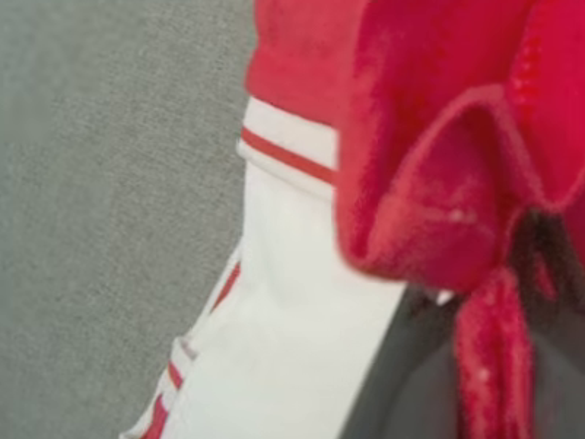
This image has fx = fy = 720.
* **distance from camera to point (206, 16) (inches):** 10.1
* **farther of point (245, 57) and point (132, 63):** point (132, 63)
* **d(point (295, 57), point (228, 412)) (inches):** 3.5
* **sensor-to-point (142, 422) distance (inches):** 8.9
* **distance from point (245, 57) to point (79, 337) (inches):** 4.1
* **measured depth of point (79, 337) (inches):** 10.2
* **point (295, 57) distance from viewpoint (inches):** 7.7
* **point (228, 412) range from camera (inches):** 7.0
